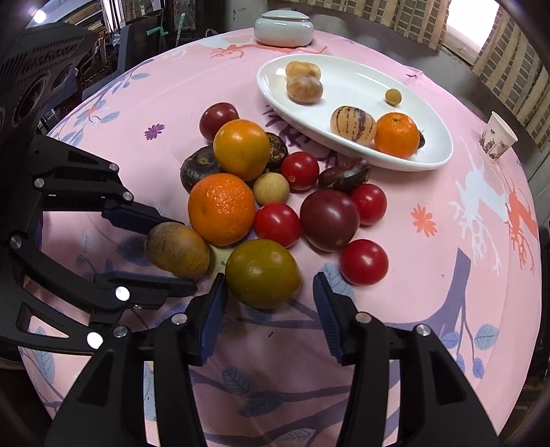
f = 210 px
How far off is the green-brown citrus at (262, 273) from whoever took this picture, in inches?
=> 4.0 inches.
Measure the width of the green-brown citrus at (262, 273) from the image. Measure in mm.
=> 38 millimetres.
